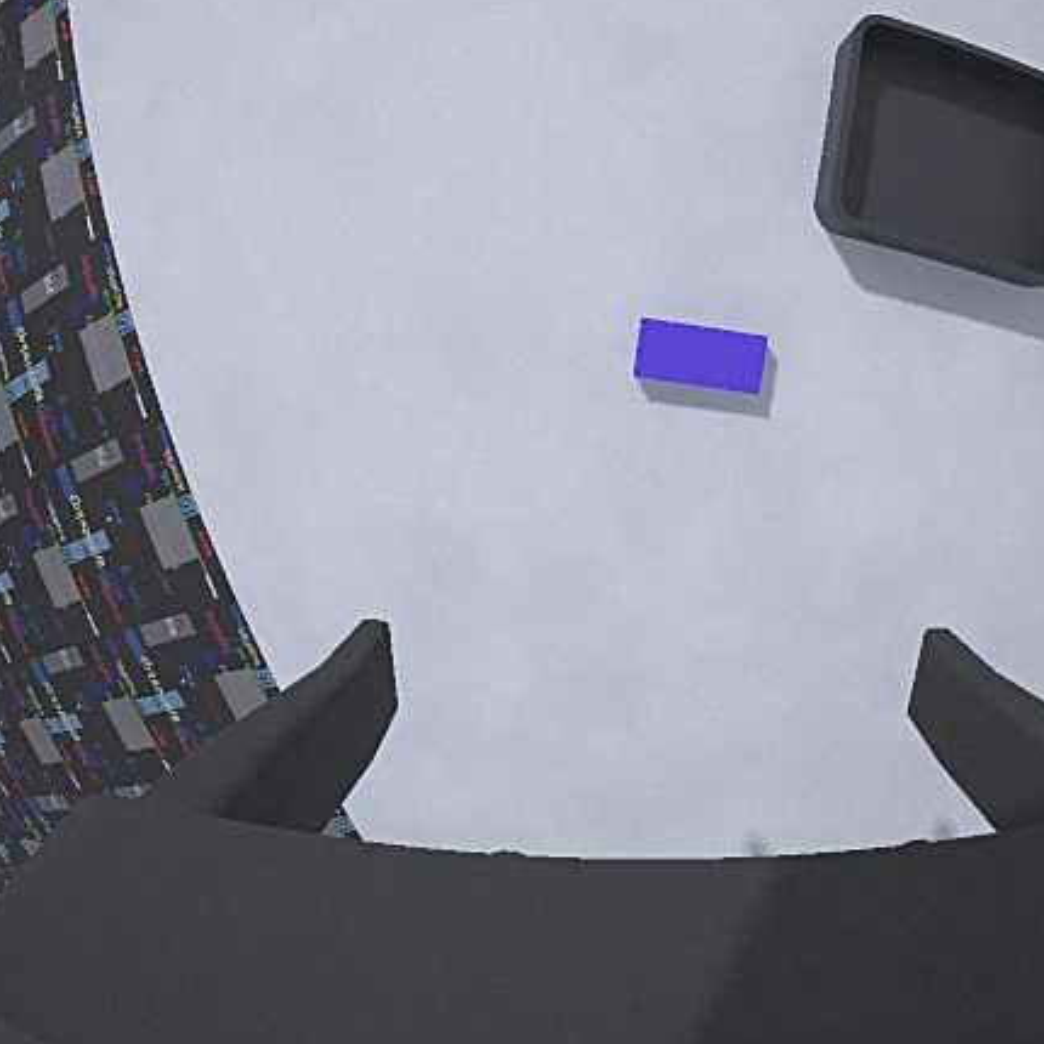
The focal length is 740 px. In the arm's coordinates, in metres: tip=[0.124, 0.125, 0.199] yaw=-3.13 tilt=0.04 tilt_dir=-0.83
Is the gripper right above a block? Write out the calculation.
Block: at (700, 355)
Spot straight below the gripper: (642, 449)
Offset right in the picture: about 0.021 m
Offset up in the picture: about 0.041 m
Picture right, in the arm's axes = (cos(yaw), sin(yaw)) = (cos(-3.13), sin(-3.13)) = (-1.000, -0.012)
Picture up, in the arm's axes = (-sin(yaw), cos(yaw)) = (0.012, -1.000)
Move = offset right * picture right + offset up * picture up = 0.021 * (-1.000, -0.012) + 0.041 * (0.012, -1.000) = (-0.021, -0.041) m
Target = tip + move = (0.124, 0.125) + (-0.021, -0.041) = (0.103, 0.084) m
Distance to move = sqrt((-0.021)^2 + (-0.041)^2) = 0.046 m
Lined up (within 0.02 m)? 0.046 >= 0.02, so no
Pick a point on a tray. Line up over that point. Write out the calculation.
Tray: at (955, 154)
Spot straight below the gripper: (642, 449)
Offset right in the picture: about 0.131 m
Offset up in the picture: about 0.135 m
Picture right, in the arm's axes = (cos(yaw), sin(yaw)) = (cos(-3.13), sin(-3.13)) = (-1.000, -0.012)
Picture up, in the arm's axes = (-sin(yaw), cos(yaw)) = (0.012, -1.000)
Move = offset right * picture right + offset up * picture up = 0.131 * (-1.000, -0.012) + 0.135 * (0.012, -1.000) = (-0.129, -0.137) m
Target = tip + move = (0.124, 0.125) + (-0.129, -0.137) = (-0.005, -0.012) m
Distance to move = sqrt((-0.129)^2 + (-0.137)^2) = 0.188 m
Lined up before the move (within 0.02 m)? 0.188 >= 0.02, so no
